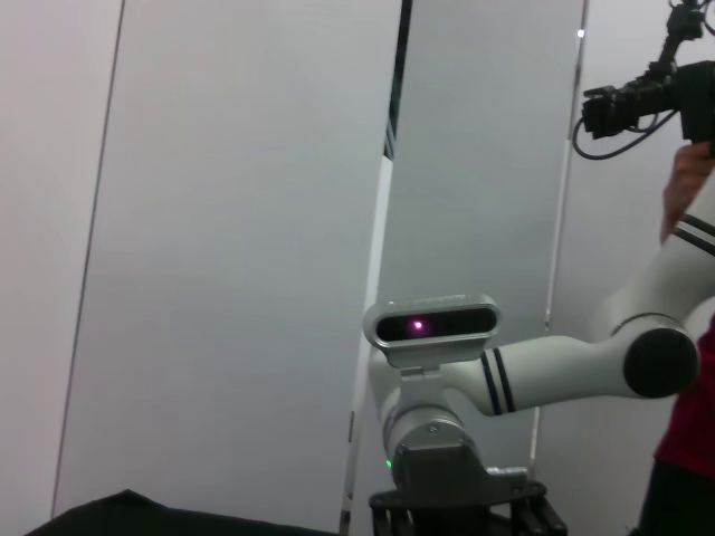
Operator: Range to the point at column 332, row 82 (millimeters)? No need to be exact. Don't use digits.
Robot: nine hundred twenty-four millimetres
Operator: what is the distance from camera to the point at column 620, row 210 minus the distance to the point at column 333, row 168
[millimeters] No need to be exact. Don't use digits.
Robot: two hundred sixteen millimetres
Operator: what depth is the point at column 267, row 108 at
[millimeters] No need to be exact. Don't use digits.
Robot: nine hundred ten millimetres
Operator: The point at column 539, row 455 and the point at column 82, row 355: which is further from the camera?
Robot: the point at column 539, row 455
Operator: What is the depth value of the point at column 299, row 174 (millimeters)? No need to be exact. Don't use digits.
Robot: nine hundred eighteen millimetres
